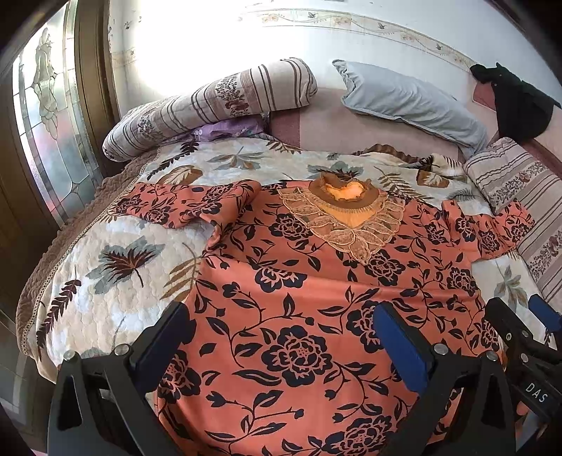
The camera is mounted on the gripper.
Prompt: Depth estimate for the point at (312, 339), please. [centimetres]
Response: 23.0

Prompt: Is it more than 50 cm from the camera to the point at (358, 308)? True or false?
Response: false

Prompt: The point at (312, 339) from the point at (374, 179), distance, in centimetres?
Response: 46.1

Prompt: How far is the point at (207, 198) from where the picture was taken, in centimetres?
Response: 42.4

